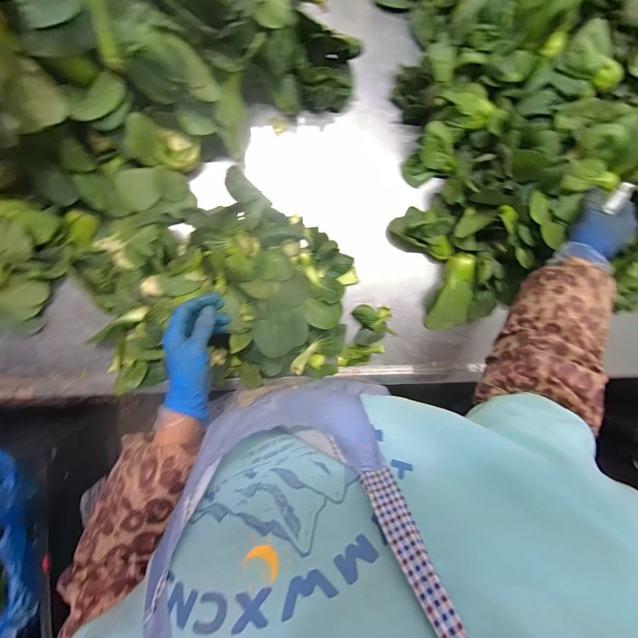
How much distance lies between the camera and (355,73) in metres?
0.470

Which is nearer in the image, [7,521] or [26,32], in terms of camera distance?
[26,32]

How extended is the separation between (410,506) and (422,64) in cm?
56.7

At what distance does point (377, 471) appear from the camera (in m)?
0.231

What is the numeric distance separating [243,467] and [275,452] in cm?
3.0

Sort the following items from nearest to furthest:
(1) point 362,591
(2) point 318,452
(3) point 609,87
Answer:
(1) point 362,591
(2) point 318,452
(3) point 609,87

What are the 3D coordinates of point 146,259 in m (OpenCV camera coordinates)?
(-0.240, -0.082, 0.406)

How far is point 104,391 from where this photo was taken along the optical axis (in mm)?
439

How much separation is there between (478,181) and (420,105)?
150 millimetres

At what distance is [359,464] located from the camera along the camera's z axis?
0.774ft

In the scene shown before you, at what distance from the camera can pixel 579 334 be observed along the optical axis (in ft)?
1.182

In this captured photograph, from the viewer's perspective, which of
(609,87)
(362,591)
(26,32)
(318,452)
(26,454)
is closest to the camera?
(362,591)

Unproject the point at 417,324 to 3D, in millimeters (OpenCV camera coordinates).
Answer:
(179, 10, 527)

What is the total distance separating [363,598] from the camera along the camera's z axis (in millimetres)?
167

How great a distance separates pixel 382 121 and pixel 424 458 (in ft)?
1.694

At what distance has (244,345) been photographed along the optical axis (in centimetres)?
43.2

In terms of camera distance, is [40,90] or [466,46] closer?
[40,90]

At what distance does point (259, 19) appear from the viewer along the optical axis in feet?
1.204

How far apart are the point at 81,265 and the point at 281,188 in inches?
13.13

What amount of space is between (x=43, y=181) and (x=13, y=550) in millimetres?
524

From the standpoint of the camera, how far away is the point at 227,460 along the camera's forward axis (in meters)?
0.264

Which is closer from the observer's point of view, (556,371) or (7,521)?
(556,371)

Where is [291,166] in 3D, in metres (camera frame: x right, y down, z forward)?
(-0.047, -0.259, 0.496)
